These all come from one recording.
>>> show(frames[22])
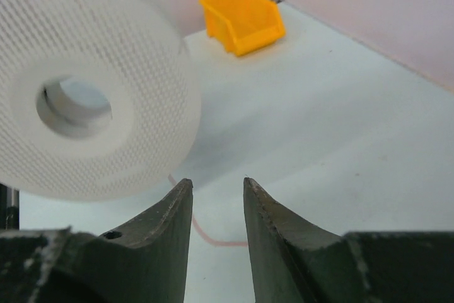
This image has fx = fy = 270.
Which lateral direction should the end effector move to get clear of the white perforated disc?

Right

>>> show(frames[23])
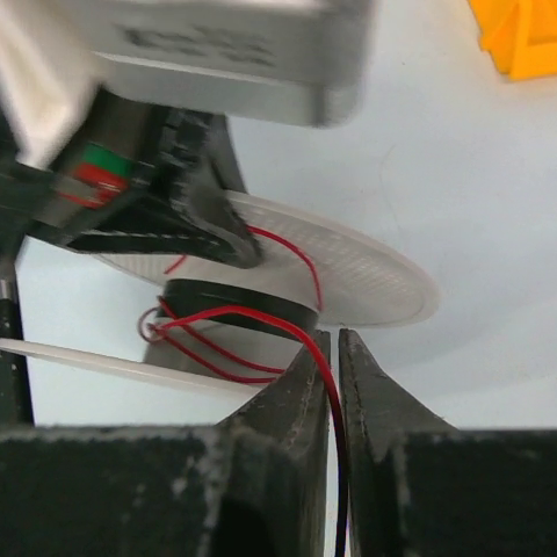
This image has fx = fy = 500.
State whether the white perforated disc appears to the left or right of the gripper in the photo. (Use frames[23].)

Right

